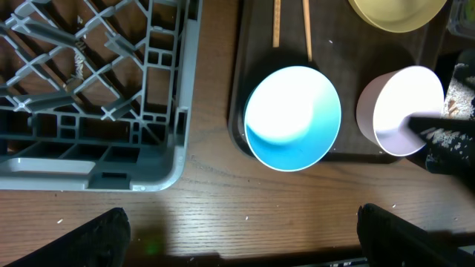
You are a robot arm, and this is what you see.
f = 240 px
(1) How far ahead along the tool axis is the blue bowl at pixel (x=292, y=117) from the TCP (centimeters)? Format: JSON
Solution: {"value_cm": 22.4}
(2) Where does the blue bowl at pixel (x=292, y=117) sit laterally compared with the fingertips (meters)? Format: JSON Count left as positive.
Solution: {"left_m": -0.071}
